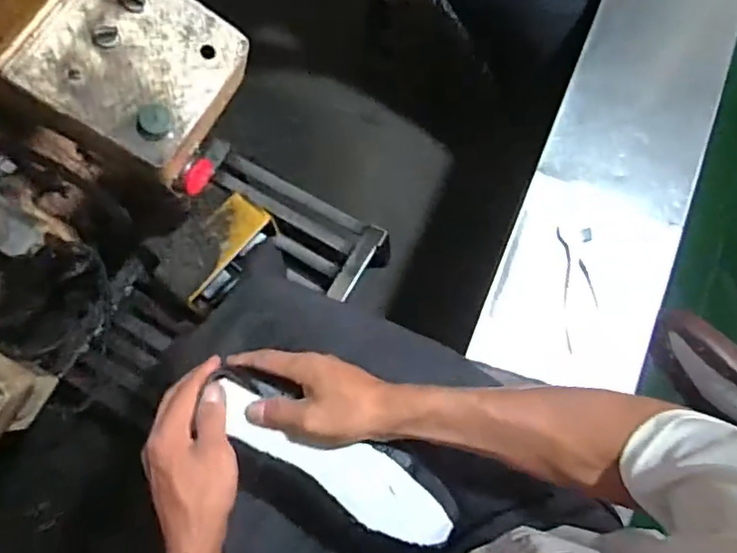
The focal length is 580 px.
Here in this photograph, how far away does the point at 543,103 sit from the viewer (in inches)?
41.50

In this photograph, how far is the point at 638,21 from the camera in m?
0.824

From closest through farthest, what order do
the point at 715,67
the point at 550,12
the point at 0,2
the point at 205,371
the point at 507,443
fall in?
the point at 507,443, the point at 205,371, the point at 0,2, the point at 715,67, the point at 550,12

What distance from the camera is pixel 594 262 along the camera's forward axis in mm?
789

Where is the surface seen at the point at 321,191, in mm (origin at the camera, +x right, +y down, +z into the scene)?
(-119, -228, 1523)

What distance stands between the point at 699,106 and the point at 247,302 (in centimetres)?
70.0

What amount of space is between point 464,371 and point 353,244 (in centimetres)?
61.4

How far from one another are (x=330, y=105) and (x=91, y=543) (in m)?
1.024

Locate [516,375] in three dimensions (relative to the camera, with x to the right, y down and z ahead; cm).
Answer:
(19.2, 12.4, 76.5)

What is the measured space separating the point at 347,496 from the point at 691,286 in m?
0.628

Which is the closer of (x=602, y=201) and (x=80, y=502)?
(x=602, y=201)

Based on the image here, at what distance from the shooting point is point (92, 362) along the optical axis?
1.205m

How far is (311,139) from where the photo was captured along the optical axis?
147.5 cm

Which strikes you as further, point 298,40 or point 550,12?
point 298,40

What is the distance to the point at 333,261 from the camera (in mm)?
1293

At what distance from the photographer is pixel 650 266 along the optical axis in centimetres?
78.1

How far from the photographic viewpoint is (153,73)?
78.6 cm

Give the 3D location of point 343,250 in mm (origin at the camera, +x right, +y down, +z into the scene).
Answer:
(-53, -62, 1297)

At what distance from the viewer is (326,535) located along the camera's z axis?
0.591 metres

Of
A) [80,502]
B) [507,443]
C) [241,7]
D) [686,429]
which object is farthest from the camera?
[241,7]

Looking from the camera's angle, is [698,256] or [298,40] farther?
[298,40]

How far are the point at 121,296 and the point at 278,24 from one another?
70.9 cm

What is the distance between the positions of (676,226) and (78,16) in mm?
850
